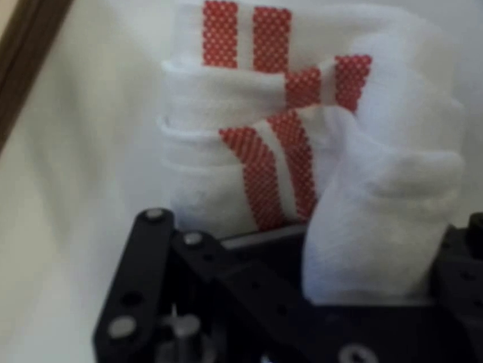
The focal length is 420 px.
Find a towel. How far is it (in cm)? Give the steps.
Location: (312, 125)
Edge pixels: (164, 148), (461, 158)
Apparent span = √((461 − 164)² + (158 − 148)²) = 297 px
Physical span ≈ 8.5 cm
Distance = focal length × physical span / apparent span = 420 × 8.5 / 297 = 12.0 cm
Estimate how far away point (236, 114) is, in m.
0.128
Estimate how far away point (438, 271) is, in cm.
10.1
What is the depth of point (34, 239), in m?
0.174
